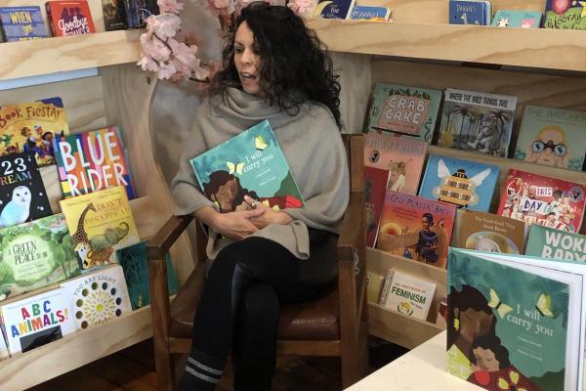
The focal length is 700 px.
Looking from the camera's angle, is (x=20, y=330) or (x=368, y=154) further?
(x=368, y=154)

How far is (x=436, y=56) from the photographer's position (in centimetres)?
196

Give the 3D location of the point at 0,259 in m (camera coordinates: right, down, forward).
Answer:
(-0.87, 0.19, 2.10)

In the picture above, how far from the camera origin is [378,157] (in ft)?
8.05

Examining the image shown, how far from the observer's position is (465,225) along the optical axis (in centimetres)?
220

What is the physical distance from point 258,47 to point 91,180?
0.73 meters

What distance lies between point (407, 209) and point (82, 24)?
1186 mm

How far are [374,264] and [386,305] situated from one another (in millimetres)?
143

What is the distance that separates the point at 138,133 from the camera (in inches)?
96.2

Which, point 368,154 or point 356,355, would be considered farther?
point 368,154

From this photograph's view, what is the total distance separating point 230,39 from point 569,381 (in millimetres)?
1608

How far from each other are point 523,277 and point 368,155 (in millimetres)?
1347

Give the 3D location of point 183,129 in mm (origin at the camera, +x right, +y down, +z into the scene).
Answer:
(-416, -250, 2668)

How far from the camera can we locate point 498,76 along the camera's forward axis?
2.21m

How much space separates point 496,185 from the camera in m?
2.20

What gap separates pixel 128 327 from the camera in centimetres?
230

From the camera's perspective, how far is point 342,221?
2.12 metres

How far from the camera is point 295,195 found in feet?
7.00

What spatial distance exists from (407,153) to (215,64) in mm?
727

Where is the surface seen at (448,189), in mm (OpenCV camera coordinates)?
(503, -21, 2275)

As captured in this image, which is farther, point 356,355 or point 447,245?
point 447,245
